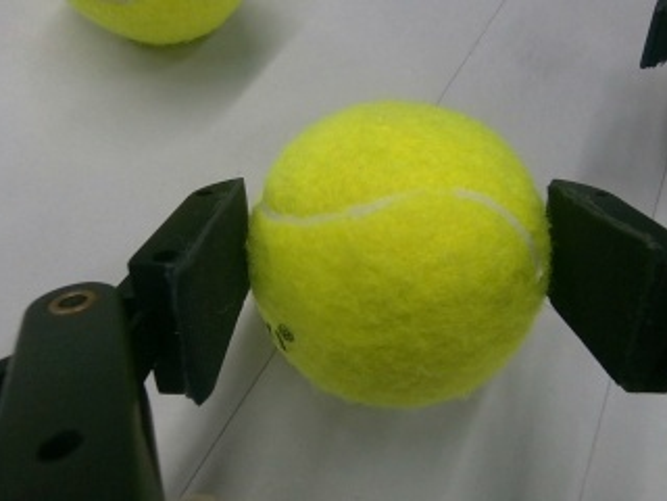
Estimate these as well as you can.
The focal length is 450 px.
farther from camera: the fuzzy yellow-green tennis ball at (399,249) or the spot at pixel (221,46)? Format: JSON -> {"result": "spot at pixel (221,46)"}
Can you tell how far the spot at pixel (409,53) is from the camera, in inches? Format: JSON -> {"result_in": 7.1}
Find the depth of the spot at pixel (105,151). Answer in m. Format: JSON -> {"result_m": 0.140}
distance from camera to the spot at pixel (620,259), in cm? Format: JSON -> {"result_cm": 7.5}
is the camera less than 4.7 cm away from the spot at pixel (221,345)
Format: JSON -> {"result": false}
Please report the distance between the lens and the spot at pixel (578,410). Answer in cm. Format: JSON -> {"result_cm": 13.0}
